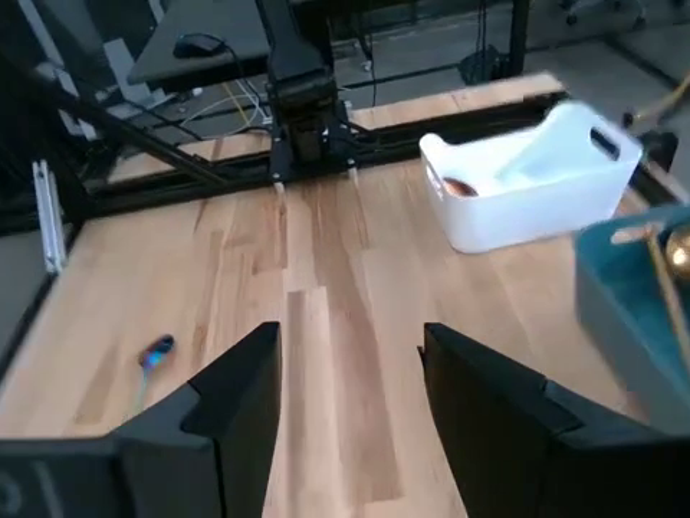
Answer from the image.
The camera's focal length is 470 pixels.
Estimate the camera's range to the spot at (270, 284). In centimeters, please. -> 53.1 cm
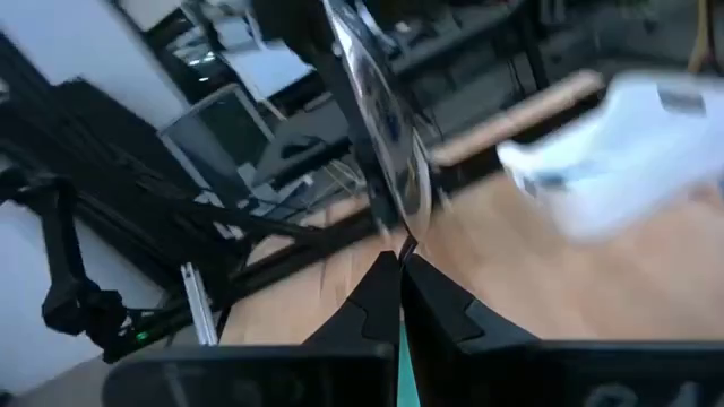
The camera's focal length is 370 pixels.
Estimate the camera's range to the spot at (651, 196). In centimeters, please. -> 37.0 cm
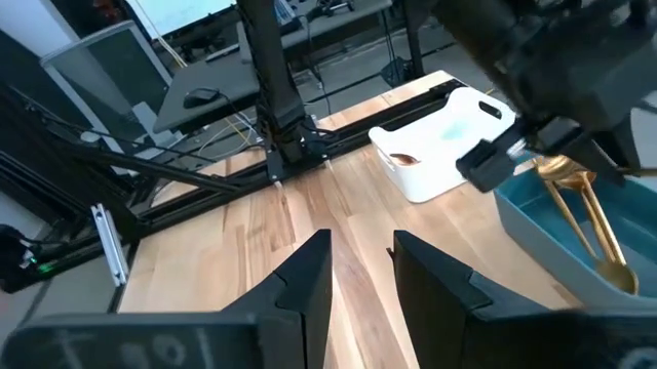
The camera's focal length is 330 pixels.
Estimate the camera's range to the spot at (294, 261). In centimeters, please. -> 8.0 cm
